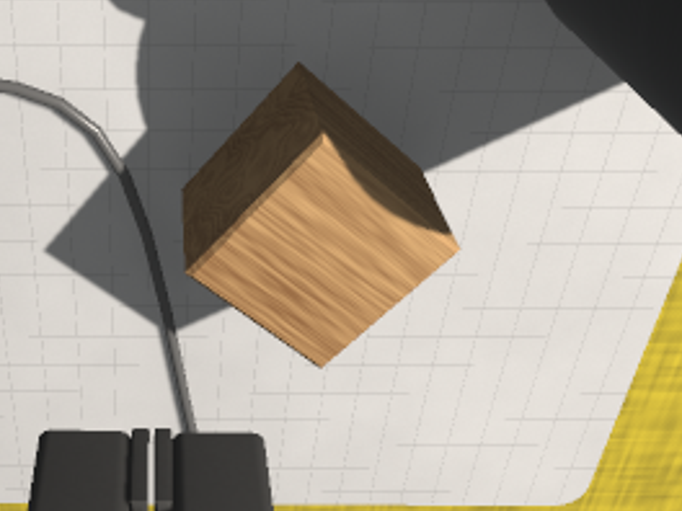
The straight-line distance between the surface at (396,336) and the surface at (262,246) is 9cm.
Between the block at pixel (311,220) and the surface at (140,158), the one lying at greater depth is the surface at (140,158).
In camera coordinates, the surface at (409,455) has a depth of 34cm.
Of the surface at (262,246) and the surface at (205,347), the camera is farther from the surface at (205,347).
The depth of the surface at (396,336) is 31cm.
